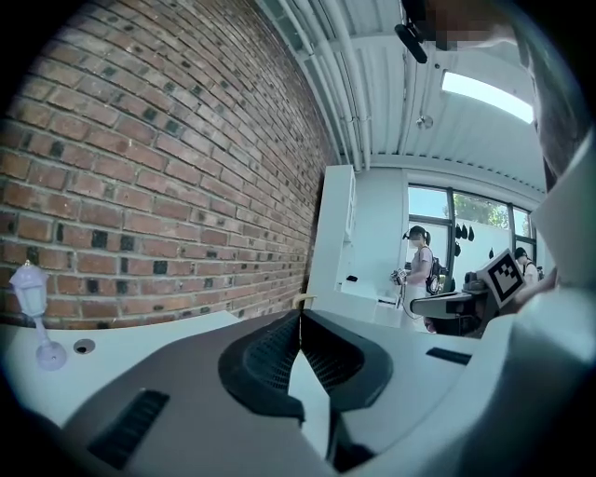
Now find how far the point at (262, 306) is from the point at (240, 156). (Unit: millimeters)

approx. 787 millimeters

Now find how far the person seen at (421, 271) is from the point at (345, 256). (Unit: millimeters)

approx. 927 millimeters

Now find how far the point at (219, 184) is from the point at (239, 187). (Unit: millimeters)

approx. 99 millimeters

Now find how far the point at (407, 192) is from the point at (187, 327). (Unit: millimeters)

approx. 2908 millimeters

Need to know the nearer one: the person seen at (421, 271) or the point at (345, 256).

the person seen at (421, 271)

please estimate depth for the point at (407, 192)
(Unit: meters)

approx. 1.941 meters

